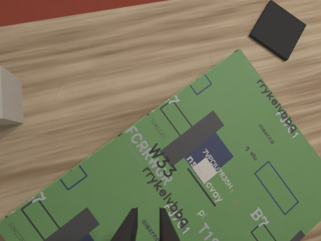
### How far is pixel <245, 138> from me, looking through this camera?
21.4 centimeters from the camera.

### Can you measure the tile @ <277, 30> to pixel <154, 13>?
I'd say 12.4 centimeters.

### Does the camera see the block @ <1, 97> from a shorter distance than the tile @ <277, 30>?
yep

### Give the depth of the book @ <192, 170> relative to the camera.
The depth is 20.4 centimeters.

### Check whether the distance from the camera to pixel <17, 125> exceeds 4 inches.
yep

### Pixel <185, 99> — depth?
The camera is 20.9 centimeters from pixel <185, 99>.

